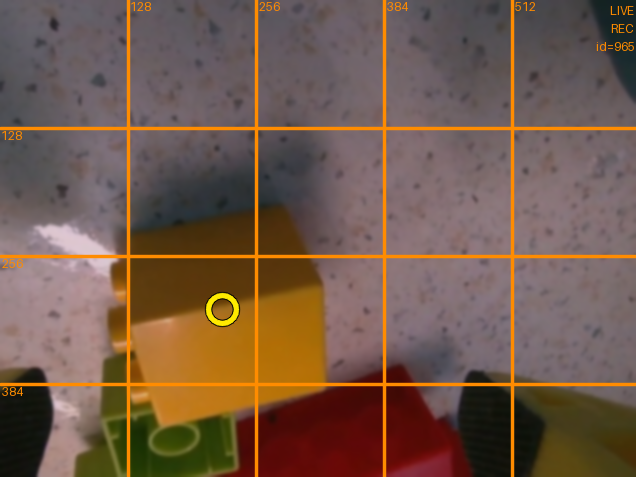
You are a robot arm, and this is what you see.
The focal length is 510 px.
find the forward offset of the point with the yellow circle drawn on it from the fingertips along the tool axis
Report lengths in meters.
approx. 0.01 m

